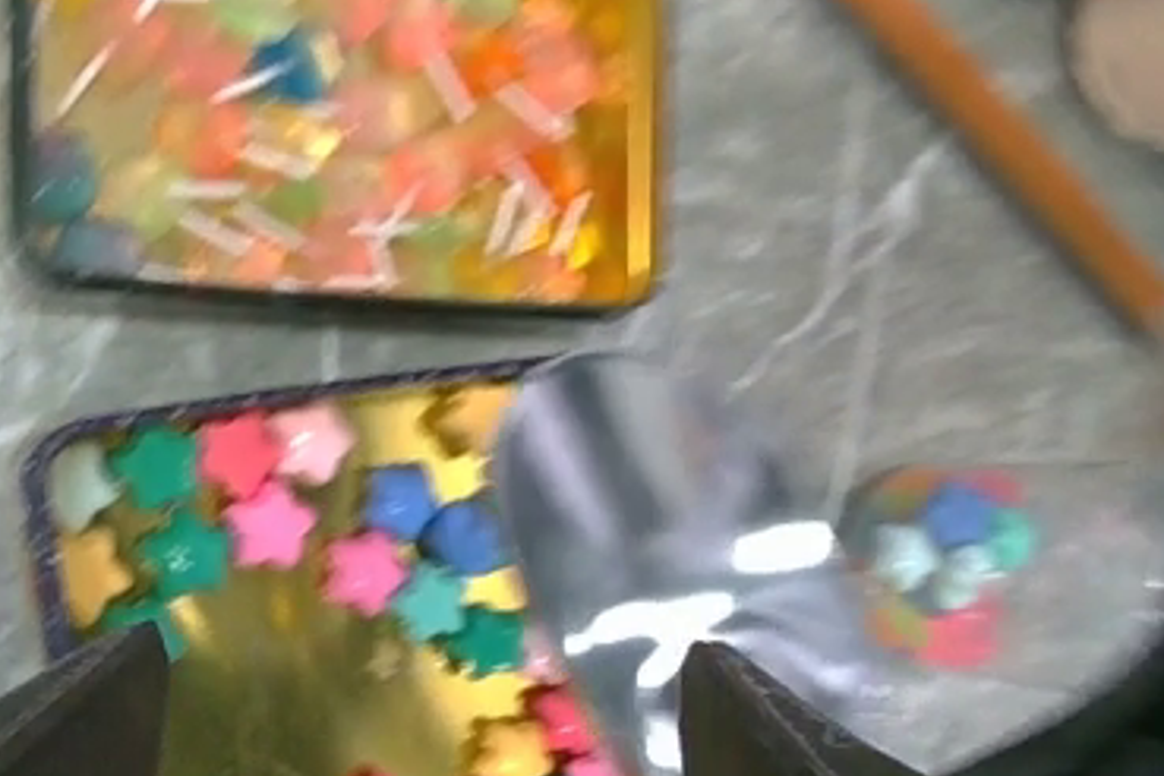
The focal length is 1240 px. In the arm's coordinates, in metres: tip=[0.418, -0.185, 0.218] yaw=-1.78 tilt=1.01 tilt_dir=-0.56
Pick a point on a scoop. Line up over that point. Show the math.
Scoop: at (657, 525)
Spot straight below the gripper: (95, 605)
Error right in the image ≈ 0.076 m
Error up in the image ≈ 0.019 m
Image right, in the arm's axes = (cos(yaw), sin(yaw)) = (cos(-1.78), sin(-1.78)) = (-0.208, -0.978)
Image up, in the arm's axes = (-sin(yaw), cos(yaw)) = (0.978, -0.208)
Move = error right × image right + error up × image up = 0.076 × (-0.208, -0.978) + 0.019 × (0.978, -0.208) = (0.003, -0.078) m
Goal = tip + move = (0.418, -0.185) + (0.003, -0.078) = (0.421, -0.263) m
Length of the move = √(0.003² + (-0.078)²) = 0.078 m
Lined up before moving (within 0.02 m)? 0.078 ≥ 0.02, so no
